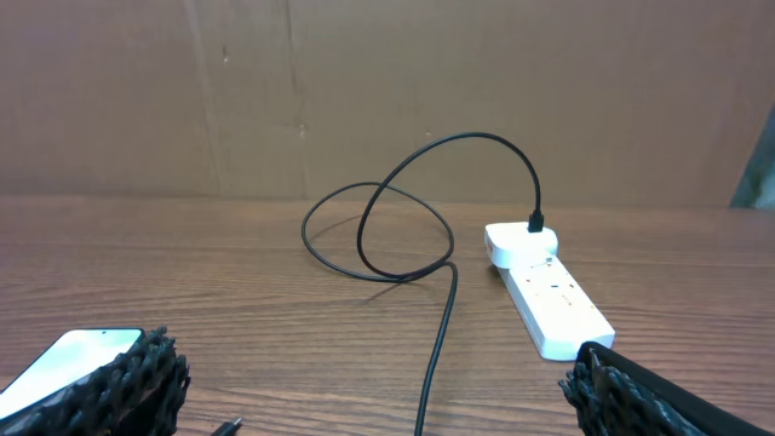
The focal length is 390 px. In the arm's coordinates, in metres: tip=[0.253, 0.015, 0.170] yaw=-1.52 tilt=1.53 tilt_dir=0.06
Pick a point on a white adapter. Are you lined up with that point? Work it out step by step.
White adapter: at (563, 319)
Going straight down, the gripper lands: below the picture
Gap right in the picture ≈ 0.152 m
Gap up in the picture ≈ 0.196 m
Picture right, in the arm's axes = (cos(yaw), sin(yaw)) = (cos(-1.52), sin(-1.52)) = (0.051, -0.999)
Picture up, in the arm's axes = (-sin(yaw), cos(yaw)) = (0.999, 0.051)
Move = gap right × picture right + gap up × picture up = 0.152 × (0.051, -0.999) + 0.196 × (0.999, 0.051) = (0.204, -0.142) m
Goal = tip + move = (0.253, 0.015) + (0.204, -0.142) = (0.457, -0.127) m
Length of the move = √(0.204² + (-0.142)²) = 0.249 m
Lined up (within 0.02 m)? 0.249 ≥ 0.02, so no
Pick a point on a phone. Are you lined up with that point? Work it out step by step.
Phone: at (85, 349)
Going straight down, the gripper lands: below the picture
Gap right in the picture ≈ -0.262 m
Gap up in the picture ≈ 0.177 m
Picture right, in the arm's axes = (cos(yaw), sin(yaw)) = (cos(-1.52), sin(-1.52)) = (0.051, -0.999)
Picture up, in the arm's axes = (-sin(yaw), cos(yaw)) = (0.999, 0.051)
Move = gap right × picture right + gap up × picture up = -0.262 × (0.051, -0.999) + 0.177 × (0.999, 0.051) = (0.163, 0.271) m
Goal = tip + move = (0.253, 0.015) + (0.163, 0.271) = (0.416, 0.286) m
Length of the move = √(0.163² + 0.271²) = 0.316 m
Lined up (within 0.02 m)? 0.316 ≥ 0.02, so no
